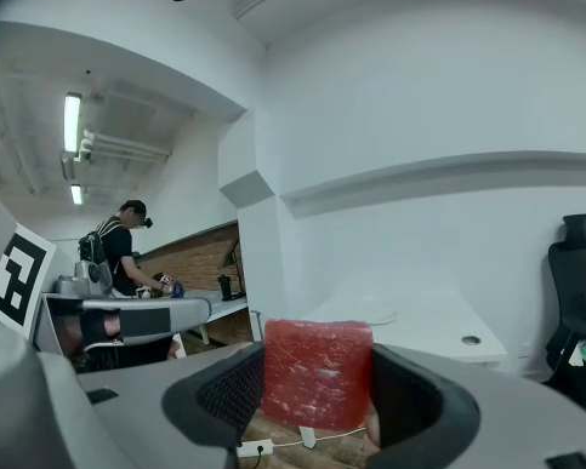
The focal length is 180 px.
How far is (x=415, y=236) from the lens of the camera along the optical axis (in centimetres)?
84.8

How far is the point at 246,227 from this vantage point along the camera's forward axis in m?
1.326

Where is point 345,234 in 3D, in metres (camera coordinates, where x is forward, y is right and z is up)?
(1.087, 0.317, 0.003)

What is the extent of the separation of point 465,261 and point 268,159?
4.226 ft

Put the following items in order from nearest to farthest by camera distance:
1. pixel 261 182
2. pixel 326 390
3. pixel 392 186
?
pixel 326 390 < pixel 392 186 < pixel 261 182

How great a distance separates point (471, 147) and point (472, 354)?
2.841ft

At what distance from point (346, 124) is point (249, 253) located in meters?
1.042

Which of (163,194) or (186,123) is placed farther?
(163,194)

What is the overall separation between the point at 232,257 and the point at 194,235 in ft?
2.705

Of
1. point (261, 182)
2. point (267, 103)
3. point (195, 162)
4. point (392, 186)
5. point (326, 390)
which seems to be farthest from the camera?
point (195, 162)

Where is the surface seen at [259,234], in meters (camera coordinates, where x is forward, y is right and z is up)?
(1.256, -0.231, 0.001)

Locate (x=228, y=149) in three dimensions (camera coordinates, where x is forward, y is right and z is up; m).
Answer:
(1.237, -0.458, 0.594)

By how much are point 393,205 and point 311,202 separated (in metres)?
0.533

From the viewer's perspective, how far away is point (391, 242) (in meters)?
0.925

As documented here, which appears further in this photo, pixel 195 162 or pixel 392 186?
pixel 195 162

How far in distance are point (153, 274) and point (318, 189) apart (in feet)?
11.983

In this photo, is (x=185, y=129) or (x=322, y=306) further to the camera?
(x=185, y=129)

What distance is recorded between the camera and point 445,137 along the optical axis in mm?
640

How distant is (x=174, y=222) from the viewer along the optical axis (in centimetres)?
222.5

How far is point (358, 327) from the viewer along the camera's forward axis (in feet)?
0.286

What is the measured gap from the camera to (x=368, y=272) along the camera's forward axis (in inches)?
39.38

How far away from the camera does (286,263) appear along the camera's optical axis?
1157 millimetres

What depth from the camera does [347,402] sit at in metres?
0.073
